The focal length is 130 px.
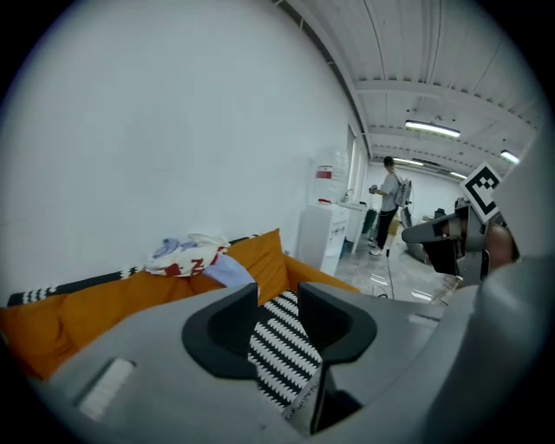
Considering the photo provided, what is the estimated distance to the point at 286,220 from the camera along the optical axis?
1.056m

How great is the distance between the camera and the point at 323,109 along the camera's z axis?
1112 millimetres

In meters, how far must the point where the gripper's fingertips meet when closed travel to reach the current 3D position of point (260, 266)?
0.511

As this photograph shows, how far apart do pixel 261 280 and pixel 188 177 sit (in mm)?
559

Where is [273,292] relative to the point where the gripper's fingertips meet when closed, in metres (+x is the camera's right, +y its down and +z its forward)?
(-0.008, 0.340, 0.520)

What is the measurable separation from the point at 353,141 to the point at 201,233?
3886 millimetres

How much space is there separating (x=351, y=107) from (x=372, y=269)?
2.949m

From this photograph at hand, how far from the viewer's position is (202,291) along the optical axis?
41.4 cm

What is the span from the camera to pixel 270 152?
765 mm

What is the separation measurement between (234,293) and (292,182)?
993 mm

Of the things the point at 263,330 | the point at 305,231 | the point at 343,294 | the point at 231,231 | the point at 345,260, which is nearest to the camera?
the point at 343,294

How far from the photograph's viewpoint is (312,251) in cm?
109.0

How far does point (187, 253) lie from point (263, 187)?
0.553m

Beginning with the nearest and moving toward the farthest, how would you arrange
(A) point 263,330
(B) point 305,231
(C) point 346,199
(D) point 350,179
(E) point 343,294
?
(E) point 343,294
(A) point 263,330
(B) point 305,231
(C) point 346,199
(D) point 350,179

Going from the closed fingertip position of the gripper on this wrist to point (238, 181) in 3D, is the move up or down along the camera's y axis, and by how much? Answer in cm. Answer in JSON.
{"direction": "up", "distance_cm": 24.5}

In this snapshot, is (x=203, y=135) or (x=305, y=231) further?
(x=305, y=231)

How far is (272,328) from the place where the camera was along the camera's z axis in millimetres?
478

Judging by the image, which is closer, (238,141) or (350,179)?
(238,141)

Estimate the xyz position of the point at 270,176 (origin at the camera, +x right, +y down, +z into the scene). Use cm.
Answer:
(-1.7, -27.1, 81.9)

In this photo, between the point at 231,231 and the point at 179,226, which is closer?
the point at 179,226

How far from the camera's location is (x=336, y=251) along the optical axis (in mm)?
1063

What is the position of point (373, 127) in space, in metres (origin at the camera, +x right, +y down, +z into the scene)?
(2.611, -2.371, 2.499)

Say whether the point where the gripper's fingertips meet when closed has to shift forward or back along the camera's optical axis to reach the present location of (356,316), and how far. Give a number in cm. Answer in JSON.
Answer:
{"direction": "back", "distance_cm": 5.9}

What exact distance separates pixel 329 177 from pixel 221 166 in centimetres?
76.7

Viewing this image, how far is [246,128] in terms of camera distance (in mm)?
602

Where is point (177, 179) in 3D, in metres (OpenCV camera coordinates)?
(-0.384, -0.156, 0.439)

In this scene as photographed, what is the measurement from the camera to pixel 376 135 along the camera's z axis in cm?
284.5
